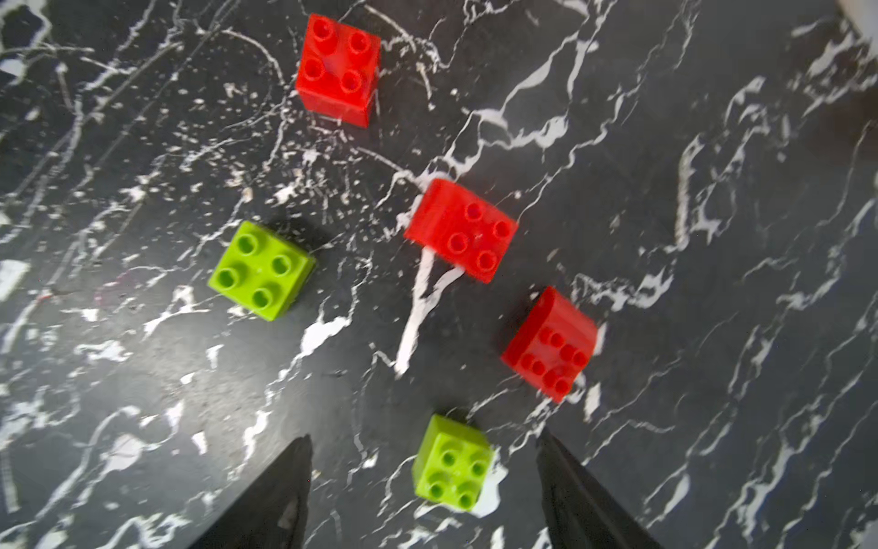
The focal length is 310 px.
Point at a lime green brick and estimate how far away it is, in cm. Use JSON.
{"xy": [263, 269], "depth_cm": 13.9}
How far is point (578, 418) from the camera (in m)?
0.186
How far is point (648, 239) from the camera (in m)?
0.184
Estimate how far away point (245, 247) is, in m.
0.136
